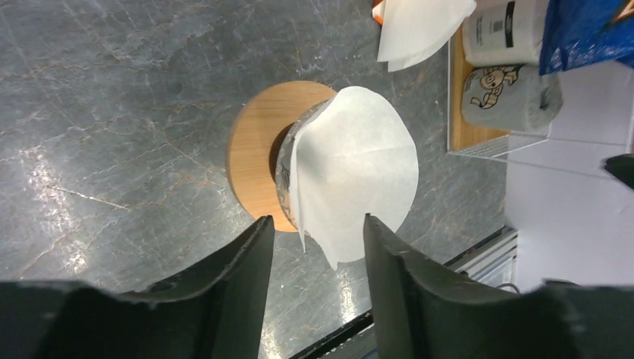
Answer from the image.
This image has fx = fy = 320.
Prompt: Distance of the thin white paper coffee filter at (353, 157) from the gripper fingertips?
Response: 2.3 inches.

